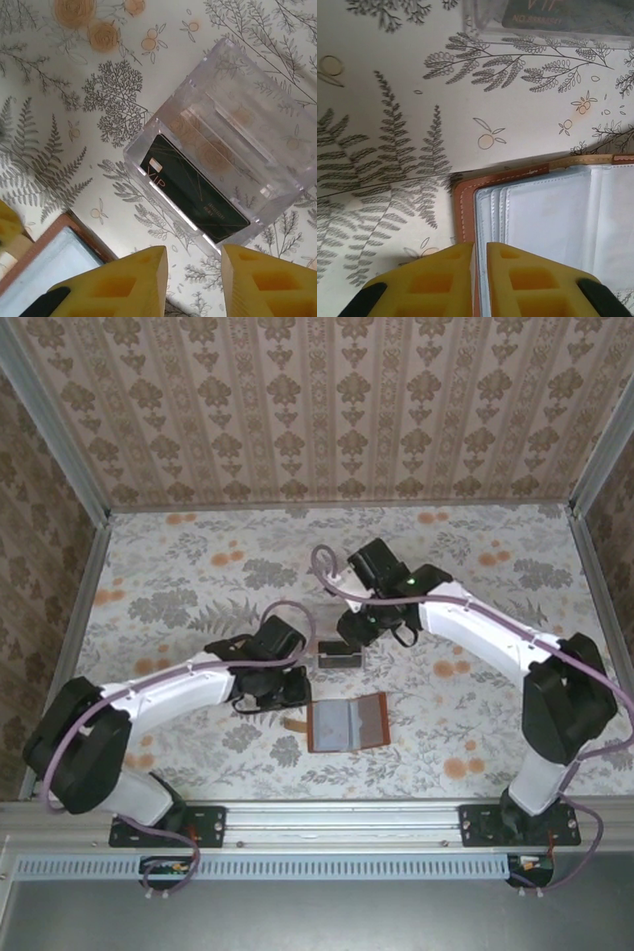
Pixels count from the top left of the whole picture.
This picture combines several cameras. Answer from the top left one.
> How much reach is still needed along the approach axis to get level with the box at (275, 141)?
Roughly 0.130 m
> Compute the depth of the card at (196, 198) in camera coordinates.
Roughly 0.185 m
> How far must I translate sideways so my jaws align with the box at (275, 141)?
Right by 0.070 m
> How far to the left or right of where the gripper is pointing is the card at (196, 198)?
Right by 0.003 m
